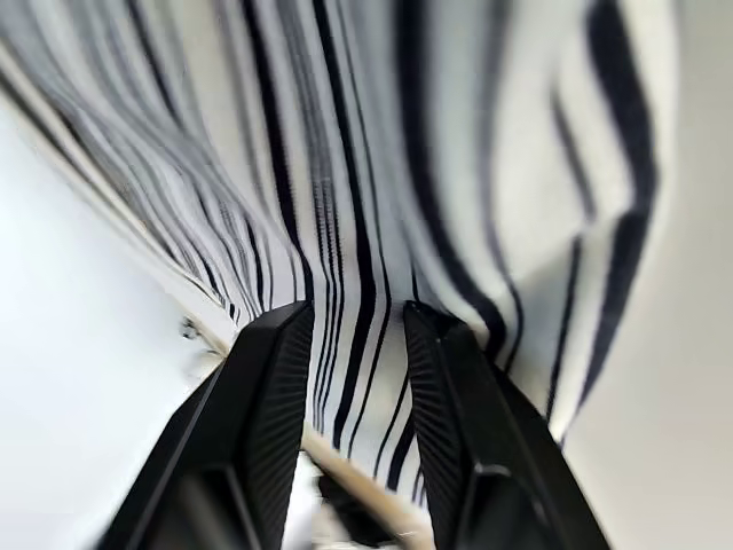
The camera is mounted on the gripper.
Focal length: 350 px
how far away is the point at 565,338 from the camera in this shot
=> 7.2 cm
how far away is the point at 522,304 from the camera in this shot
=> 7.2 cm
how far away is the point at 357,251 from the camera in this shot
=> 9.4 cm
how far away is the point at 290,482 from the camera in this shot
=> 7.6 cm
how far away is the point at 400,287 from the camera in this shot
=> 9.1 cm
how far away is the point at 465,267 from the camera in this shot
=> 7.3 cm
